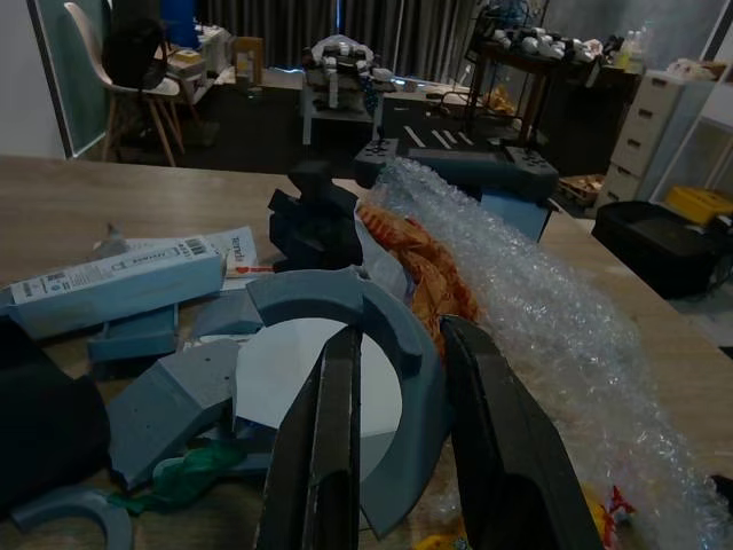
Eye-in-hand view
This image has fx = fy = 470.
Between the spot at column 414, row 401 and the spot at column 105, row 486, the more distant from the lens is the spot at column 105, row 486.
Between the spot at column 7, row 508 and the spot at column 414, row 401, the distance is 205 mm.
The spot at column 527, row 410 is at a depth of 76 mm.
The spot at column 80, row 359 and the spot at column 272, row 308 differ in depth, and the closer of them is the spot at column 272, row 308.
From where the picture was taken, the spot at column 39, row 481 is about 198 mm away.
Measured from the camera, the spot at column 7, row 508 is 195 mm away.
